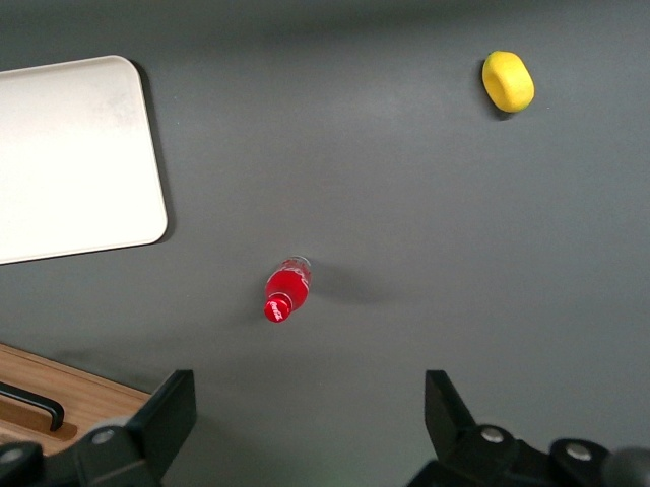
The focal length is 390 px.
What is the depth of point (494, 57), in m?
0.528
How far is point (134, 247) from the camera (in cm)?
59.4
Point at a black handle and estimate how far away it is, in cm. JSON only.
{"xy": [39, 400], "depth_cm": 49.7}
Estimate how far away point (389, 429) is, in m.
0.639
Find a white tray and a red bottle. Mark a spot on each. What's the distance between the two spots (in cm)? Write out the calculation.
White tray: pixel (72, 162), depth: about 57.4 cm
Red bottle: pixel (284, 292), depth: about 43.2 cm
Offset in the image plane: about 37.4 cm
Depth offset = 57.4 - 43.2 = 14.2 cm
Straight-line distance = sqrt(offset in the image plane^2 + depth offset^2) = sqrt(37.4^2 + 14.2^2) = 40.0 cm
